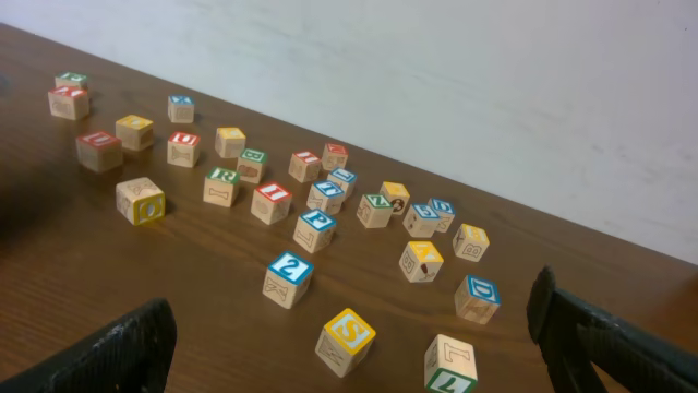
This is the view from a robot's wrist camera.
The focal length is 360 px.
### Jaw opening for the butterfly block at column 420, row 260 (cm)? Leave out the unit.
4.4

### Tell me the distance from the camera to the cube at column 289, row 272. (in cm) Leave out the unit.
28.8

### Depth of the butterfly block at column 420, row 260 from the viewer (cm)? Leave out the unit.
35.3

